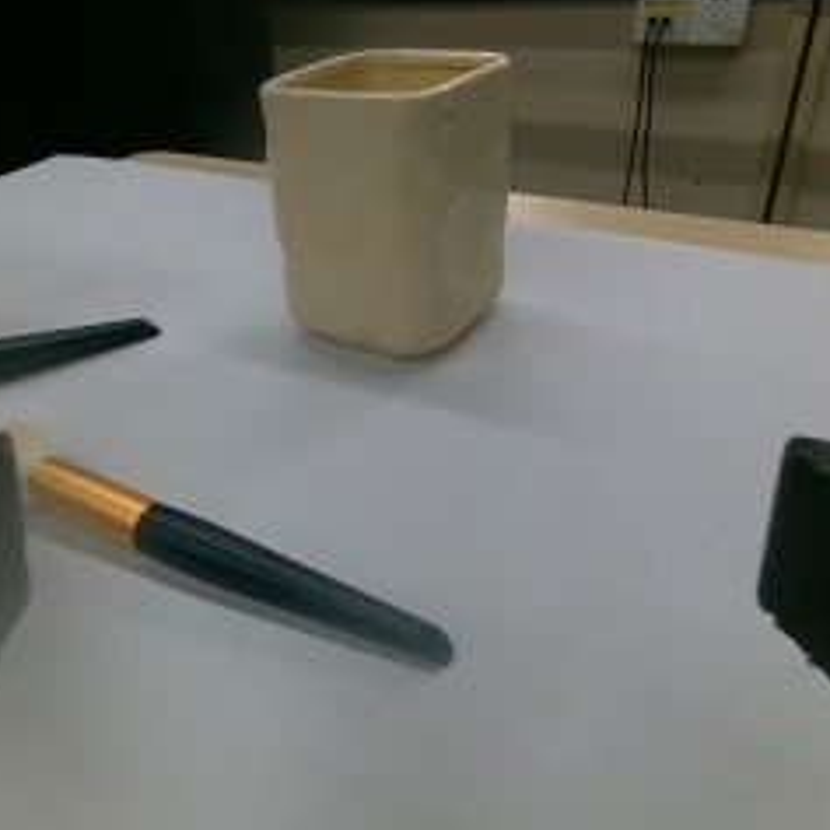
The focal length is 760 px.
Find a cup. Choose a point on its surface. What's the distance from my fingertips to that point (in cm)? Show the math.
Where the fingertips would meet: pixel (381, 452), depth ≈ 11.2 cm
Cup: pixel (386, 120), depth ≈ 26.4 cm
Ahead = object depth − fingertip depth = 26.4 − 11.2 = 15.2 cm
Right of the fingertips ≈ 1.4 cm
Down from the fingertips ≈ -10.6 cm
Total distance = √(ahead² + right² + down²) = √(15.2² + 1.4² + (-10.6)²) = 18.6 cm
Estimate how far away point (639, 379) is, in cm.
29.6
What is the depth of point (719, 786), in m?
0.162
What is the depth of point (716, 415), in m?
0.272
